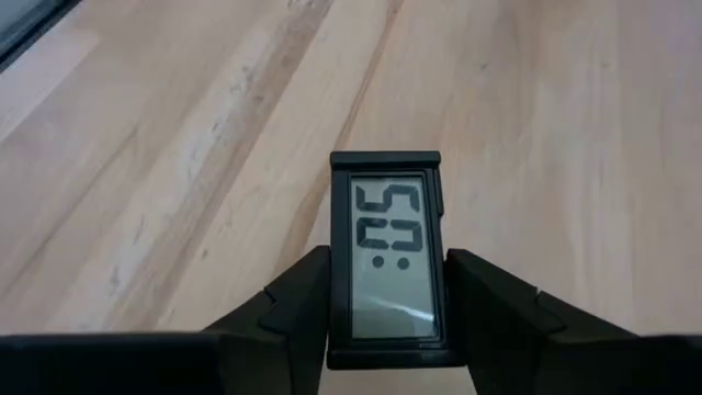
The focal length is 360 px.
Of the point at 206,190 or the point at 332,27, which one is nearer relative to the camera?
the point at 206,190

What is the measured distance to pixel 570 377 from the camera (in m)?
0.052

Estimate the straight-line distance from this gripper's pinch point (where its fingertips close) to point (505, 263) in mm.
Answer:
72

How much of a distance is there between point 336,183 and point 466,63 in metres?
0.152

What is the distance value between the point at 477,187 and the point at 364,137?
0.063m

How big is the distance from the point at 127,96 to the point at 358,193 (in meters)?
0.185

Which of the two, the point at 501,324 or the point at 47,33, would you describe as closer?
the point at 501,324

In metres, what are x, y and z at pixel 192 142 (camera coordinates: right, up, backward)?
(-0.087, 0.030, -0.193)

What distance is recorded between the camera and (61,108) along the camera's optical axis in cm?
21.1

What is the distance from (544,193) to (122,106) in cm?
23.7

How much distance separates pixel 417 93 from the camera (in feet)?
0.668

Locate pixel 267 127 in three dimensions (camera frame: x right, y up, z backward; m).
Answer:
(-0.047, 0.038, -0.196)

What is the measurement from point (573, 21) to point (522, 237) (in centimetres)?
16.5

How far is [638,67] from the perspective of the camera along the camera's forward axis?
20.6 centimetres

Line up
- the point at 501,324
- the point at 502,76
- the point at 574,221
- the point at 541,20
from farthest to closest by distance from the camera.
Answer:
the point at 541,20 → the point at 502,76 → the point at 574,221 → the point at 501,324

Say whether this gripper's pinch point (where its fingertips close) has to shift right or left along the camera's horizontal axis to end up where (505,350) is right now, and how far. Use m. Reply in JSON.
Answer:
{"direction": "right", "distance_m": 0.020}

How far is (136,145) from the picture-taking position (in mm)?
194

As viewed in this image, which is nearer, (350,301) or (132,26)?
(350,301)

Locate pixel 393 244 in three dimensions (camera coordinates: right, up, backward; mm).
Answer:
(11, -13, -100)

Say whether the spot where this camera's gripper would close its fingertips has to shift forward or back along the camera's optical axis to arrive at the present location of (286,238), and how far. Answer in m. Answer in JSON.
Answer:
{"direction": "forward", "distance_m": 0.054}

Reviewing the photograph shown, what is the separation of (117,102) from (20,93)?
66 mm

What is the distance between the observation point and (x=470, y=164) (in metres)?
0.179

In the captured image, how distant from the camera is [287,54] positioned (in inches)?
8.87

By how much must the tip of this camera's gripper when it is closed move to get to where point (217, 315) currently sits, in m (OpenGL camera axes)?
(-0.067, -0.031, -0.038)

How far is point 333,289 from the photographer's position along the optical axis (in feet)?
0.311

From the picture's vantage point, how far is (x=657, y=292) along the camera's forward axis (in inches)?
5.69

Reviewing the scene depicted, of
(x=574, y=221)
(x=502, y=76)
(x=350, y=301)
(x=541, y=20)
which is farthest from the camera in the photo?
(x=541, y=20)
